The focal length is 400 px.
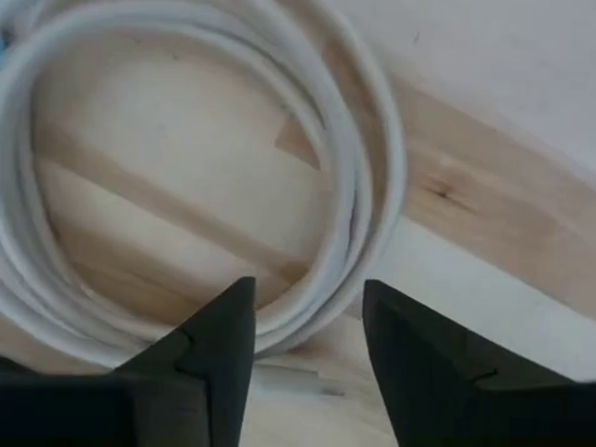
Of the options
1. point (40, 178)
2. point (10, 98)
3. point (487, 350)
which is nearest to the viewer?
point (487, 350)

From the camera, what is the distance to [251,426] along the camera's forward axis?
183 mm

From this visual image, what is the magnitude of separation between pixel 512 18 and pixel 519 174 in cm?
4.9

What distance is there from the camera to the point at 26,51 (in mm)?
116

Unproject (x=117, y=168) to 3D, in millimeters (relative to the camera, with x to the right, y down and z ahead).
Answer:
(-66, -20, 142)

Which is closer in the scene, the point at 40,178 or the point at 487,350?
the point at 487,350

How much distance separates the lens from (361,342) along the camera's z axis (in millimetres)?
165

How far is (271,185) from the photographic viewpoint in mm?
143

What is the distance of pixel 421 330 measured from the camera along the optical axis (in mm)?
74

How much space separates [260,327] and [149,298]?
4.9 cm

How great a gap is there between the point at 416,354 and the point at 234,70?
0.333 feet

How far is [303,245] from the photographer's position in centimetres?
15.1

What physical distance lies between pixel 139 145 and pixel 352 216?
7.9cm

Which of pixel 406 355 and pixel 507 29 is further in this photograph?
pixel 507 29

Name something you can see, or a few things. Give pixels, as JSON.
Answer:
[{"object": "beige HDMI cable coil", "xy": [185, 174]}]

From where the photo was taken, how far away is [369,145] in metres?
0.138

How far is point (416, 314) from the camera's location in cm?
8.2

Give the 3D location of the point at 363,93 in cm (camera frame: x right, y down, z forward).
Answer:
(2.1, -4.2, 13.2)
